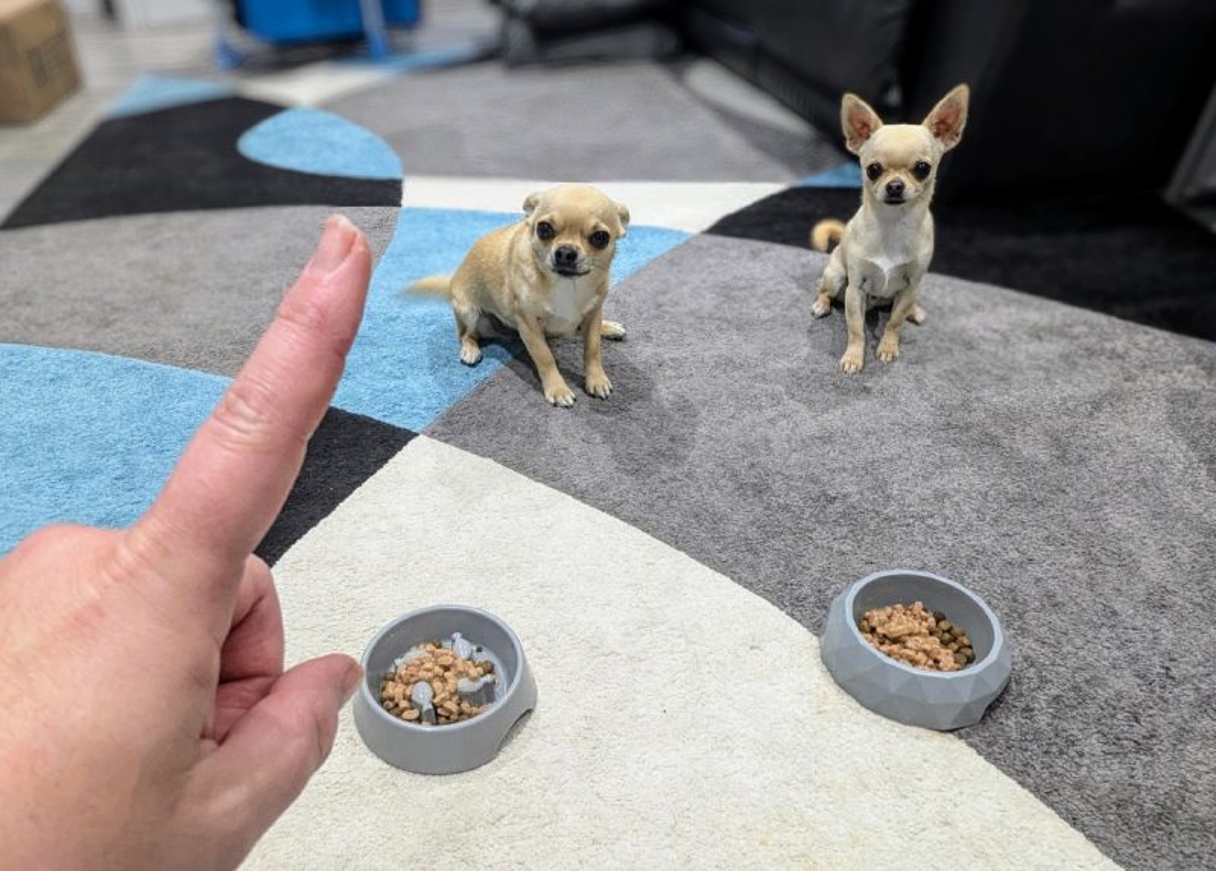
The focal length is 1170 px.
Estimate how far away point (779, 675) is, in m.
0.940
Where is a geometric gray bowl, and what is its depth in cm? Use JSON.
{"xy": [908, 680], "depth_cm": 88.3}
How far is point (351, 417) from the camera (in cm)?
117.7
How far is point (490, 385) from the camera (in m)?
1.241
